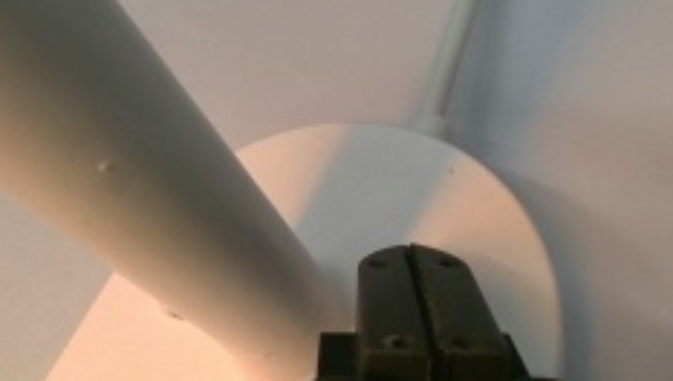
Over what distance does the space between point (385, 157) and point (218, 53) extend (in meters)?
0.101

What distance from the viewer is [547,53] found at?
0.566 feet

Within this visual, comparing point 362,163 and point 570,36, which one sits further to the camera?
point 570,36

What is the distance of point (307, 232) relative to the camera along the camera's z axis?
5.19 inches

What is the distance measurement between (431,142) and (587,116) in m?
0.050

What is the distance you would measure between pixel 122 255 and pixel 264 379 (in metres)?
0.041

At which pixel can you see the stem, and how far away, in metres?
[18, 119], 0.053 metres

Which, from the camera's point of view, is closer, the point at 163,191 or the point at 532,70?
the point at 163,191

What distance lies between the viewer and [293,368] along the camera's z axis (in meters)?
0.089

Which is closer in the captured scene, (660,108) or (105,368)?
(105,368)

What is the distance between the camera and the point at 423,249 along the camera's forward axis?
0.116 metres

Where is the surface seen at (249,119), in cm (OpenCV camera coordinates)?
(-2.6, -2.1, 19.5)

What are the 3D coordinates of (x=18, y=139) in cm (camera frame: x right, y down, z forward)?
(-2.7, -0.4, 5.4)

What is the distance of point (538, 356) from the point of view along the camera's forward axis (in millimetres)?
105

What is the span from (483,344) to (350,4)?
15.5cm

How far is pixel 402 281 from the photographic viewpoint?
0.289 feet

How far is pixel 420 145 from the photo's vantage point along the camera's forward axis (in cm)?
13.4

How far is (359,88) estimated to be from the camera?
187 millimetres
